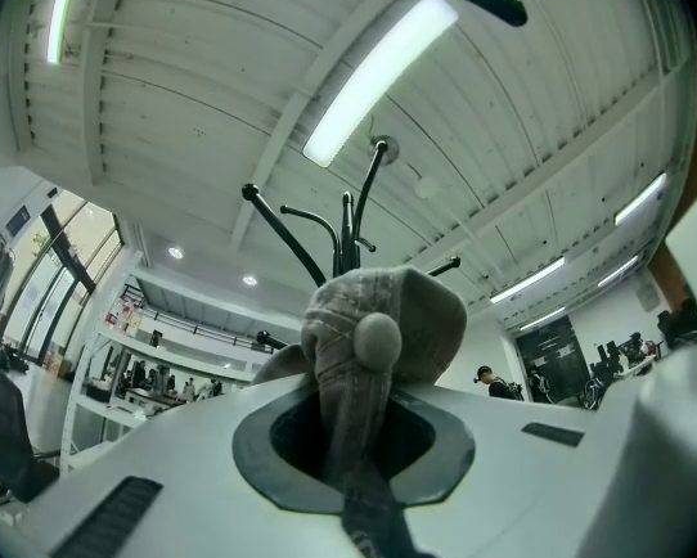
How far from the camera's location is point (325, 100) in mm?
954

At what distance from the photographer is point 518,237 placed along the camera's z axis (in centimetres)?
196.4

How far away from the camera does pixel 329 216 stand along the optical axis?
1811 mm

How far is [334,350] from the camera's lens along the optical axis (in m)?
0.075

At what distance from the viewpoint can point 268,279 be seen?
2.298 m

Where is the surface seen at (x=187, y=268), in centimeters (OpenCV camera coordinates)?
(-209.4, -14.2, 207.1)

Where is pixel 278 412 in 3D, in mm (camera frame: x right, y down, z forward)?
(-27, 51, 63)

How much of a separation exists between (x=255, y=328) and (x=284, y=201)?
1147 mm

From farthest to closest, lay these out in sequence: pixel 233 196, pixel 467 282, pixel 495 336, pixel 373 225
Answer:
1. pixel 495 336
2. pixel 467 282
3. pixel 373 225
4. pixel 233 196

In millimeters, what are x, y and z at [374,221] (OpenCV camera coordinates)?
(263, -569, 1870)

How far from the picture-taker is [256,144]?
3.895 feet

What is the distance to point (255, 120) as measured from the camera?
1042 millimetres

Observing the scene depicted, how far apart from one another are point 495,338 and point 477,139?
3859mm

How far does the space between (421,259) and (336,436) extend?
7.554ft

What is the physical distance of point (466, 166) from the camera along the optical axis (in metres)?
1.370

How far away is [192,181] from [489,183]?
8.914ft

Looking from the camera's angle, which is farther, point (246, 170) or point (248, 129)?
point (246, 170)

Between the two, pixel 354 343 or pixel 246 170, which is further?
pixel 246 170

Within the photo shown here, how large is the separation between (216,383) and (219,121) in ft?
14.322

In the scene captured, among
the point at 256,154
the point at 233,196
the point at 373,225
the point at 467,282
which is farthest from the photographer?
the point at 467,282

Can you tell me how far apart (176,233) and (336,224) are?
1.771 m

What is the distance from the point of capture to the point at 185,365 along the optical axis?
847 millimetres

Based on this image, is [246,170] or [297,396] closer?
[297,396]
